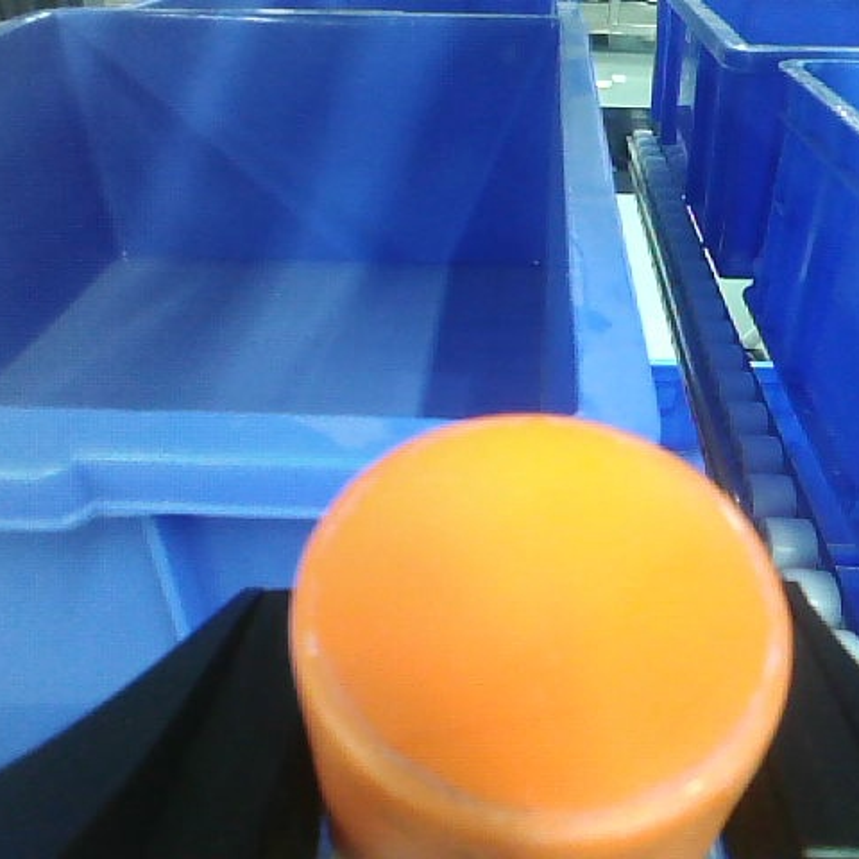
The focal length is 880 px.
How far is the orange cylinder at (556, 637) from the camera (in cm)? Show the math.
Actual size ~ 4.4 cm
Edges: (290, 637), (791, 637)
Size in pixels = 791 - 290 = 501 px
Distance from the camera = focal length * actual size / size in pixels = 880 * 4.4 / 501 = 7.7 cm
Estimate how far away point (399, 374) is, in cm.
49.5
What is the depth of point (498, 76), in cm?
54.7
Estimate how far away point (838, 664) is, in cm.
9.0
